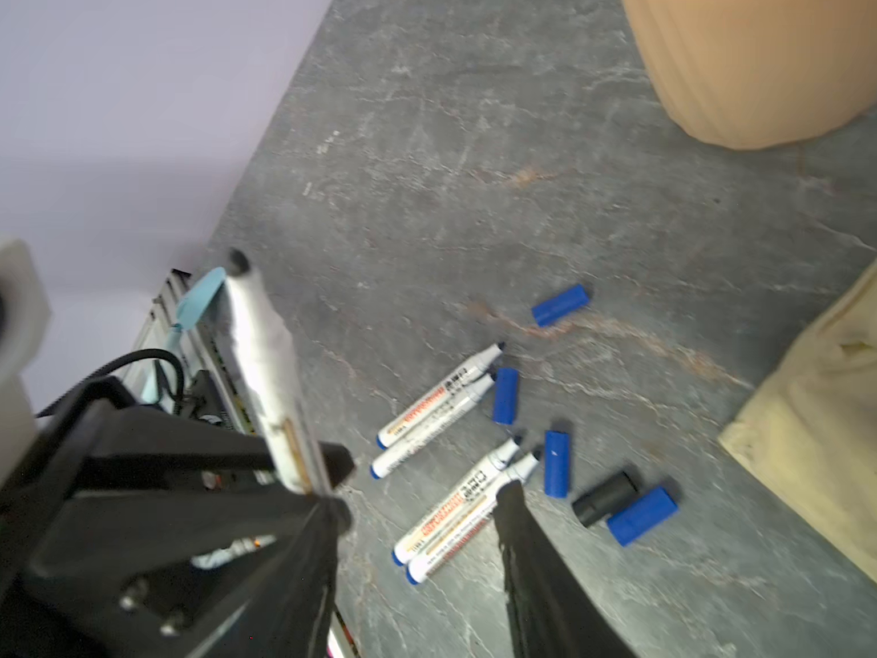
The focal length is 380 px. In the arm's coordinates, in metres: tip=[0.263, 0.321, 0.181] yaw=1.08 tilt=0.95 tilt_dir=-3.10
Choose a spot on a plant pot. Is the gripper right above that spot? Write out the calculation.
Plant pot: at (772, 55)
Going straight down, the gripper lands at: (580, 468)
Error right in the picture ≈ 0.107 m
Error up in the picture ≈ 0.142 m
Picture right, in the arm's axes = (cos(yaw), sin(yaw)) = (cos(1.08), sin(1.08)) = (0.471, 0.882)
Picture up, in the arm's axes = (-sin(yaw), cos(yaw)) = (-0.882, 0.471)
Move = error right × picture right + error up × picture up = 0.107 × (0.471, 0.882) + 0.142 × (-0.882, 0.471) = (-0.075, 0.161) m
Target = tip + move = (0.263, 0.321) + (-0.075, 0.161) = (0.188, 0.482) m
Length of the move = √((-0.075)² + 0.161²) = 0.178 m
Lined up (within 0.02 m)? 0.178 ≥ 0.02, so no
